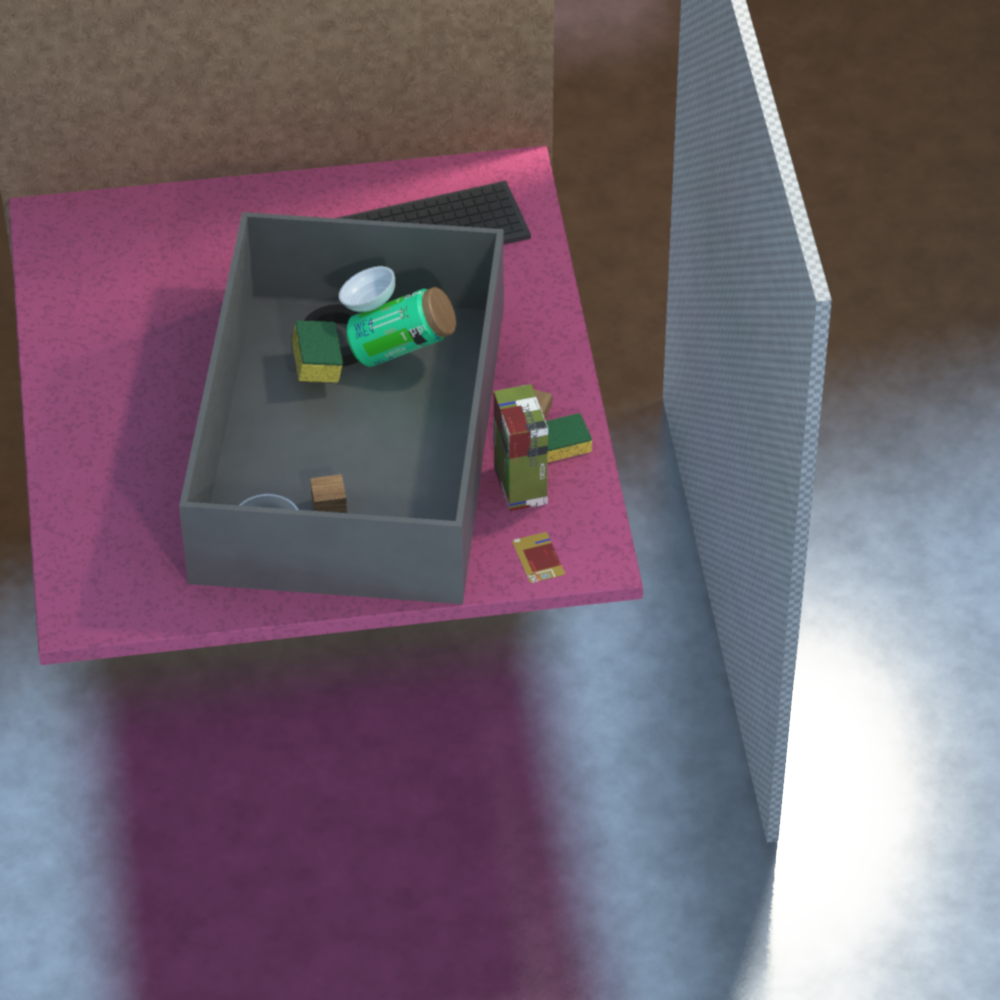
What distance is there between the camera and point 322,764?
558.4 cm

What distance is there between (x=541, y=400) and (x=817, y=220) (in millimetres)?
1393

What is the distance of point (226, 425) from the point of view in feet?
17.004

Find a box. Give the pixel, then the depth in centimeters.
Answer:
[520, 447], 497.1 centimeters

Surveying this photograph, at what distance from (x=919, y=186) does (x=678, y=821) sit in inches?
61.22

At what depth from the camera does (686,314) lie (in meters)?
5.729

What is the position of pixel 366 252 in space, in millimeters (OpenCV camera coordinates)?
(-204, -379, 5274)

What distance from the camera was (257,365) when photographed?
526.5 cm

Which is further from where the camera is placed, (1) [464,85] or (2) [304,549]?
(1) [464,85]

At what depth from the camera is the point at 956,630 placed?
226.97 inches

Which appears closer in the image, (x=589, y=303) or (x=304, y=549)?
(x=304, y=549)

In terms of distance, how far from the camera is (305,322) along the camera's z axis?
5.225 m

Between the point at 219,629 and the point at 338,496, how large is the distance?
27.2cm

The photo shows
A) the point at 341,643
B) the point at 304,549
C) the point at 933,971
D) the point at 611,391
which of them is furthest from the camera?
the point at 611,391

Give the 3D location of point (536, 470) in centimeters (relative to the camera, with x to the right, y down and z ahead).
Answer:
(5.3, -4.3, 501.7)

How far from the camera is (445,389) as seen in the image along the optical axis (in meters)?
5.231

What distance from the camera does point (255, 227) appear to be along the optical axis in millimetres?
5258

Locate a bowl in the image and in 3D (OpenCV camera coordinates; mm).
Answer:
(368, 289), at (-200, -320, 5239)

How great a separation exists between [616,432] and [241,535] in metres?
1.321
